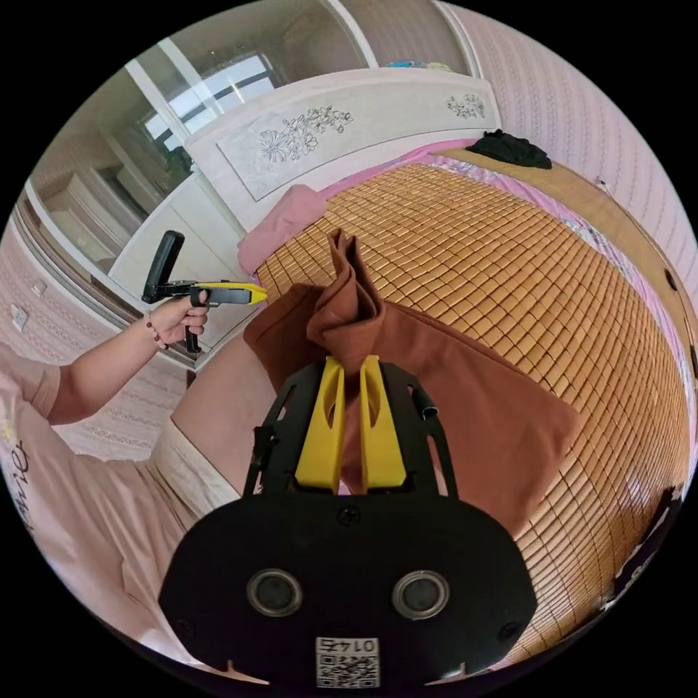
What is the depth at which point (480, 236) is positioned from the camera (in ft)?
1.267

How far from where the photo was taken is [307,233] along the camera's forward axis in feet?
2.081

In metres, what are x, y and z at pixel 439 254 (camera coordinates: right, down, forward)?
(0.202, -0.232, 0.404)

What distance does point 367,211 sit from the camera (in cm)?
57.8

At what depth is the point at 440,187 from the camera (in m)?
0.536

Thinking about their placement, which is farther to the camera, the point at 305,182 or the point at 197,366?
the point at 197,366

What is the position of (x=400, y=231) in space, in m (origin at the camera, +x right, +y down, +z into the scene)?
(0.134, -0.333, 0.475)

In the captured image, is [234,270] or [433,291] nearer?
[433,291]

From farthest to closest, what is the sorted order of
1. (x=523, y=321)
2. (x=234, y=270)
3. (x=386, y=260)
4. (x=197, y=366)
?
1. (x=197, y=366)
2. (x=234, y=270)
3. (x=386, y=260)
4. (x=523, y=321)

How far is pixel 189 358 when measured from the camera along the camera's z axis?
1304 millimetres

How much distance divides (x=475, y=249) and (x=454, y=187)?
39.4cm

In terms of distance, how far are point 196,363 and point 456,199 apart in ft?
6.136

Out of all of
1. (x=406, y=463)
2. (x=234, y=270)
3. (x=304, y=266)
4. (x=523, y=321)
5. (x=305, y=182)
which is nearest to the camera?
(x=406, y=463)

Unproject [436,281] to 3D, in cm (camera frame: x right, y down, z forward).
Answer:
(17.4, -15.2, 37.4)

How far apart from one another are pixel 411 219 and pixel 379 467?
0.623 meters

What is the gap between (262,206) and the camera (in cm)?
77.7

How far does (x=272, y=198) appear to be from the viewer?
766 mm

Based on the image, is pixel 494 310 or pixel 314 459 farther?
pixel 494 310

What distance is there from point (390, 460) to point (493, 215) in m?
0.683

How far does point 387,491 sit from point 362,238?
595 millimetres

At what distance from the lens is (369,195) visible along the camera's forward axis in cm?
63.0

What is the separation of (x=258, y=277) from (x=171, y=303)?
43.1 centimetres

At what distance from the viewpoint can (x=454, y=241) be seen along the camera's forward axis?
40.4 centimetres
